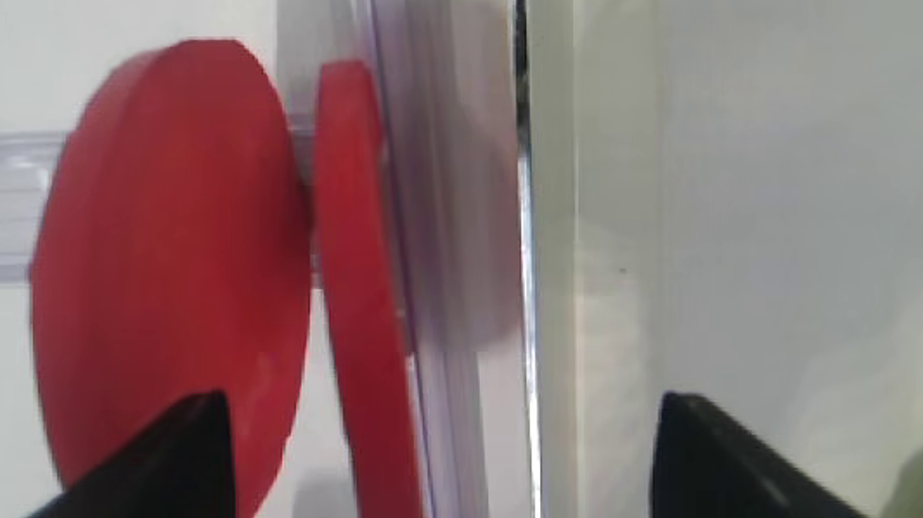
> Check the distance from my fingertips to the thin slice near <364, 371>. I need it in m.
0.022 meters.
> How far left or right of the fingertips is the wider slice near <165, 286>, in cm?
3.6 centimeters to the left.
